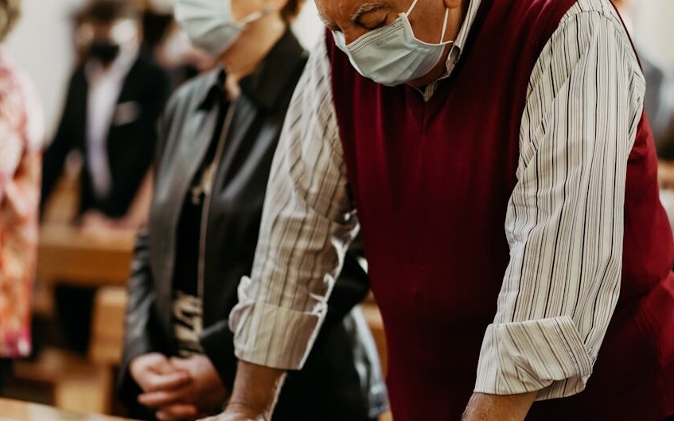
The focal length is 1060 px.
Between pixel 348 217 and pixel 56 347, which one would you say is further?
pixel 56 347

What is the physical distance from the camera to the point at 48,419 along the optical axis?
5.71 ft

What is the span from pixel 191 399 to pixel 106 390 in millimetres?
1303

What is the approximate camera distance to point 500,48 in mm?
1472

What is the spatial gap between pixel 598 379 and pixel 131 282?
45.4 inches

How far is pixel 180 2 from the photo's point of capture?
2209mm

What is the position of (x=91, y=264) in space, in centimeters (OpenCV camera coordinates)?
(-95, 21, 411)

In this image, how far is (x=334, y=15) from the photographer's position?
148 cm

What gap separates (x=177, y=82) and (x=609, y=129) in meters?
4.41

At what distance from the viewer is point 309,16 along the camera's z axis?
7.49 metres

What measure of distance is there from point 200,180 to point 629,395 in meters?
0.98

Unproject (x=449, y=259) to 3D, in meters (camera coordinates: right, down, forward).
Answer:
(0.16, 0.07, 1.51)

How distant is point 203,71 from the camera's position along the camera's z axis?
559 centimetres

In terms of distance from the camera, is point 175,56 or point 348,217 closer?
point 348,217

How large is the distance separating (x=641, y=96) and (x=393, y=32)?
345mm

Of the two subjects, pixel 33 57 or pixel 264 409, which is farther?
pixel 33 57

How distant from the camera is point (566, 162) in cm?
134

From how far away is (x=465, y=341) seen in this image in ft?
5.07

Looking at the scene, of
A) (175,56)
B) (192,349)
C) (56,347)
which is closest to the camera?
(192,349)

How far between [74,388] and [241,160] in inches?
90.5

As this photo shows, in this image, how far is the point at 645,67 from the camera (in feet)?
14.9

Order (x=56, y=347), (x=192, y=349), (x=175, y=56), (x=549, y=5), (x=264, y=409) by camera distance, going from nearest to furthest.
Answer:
(x=549, y=5)
(x=264, y=409)
(x=192, y=349)
(x=56, y=347)
(x=175, y=56)

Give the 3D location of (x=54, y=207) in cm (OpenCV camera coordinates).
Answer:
(-150, -2, 565)
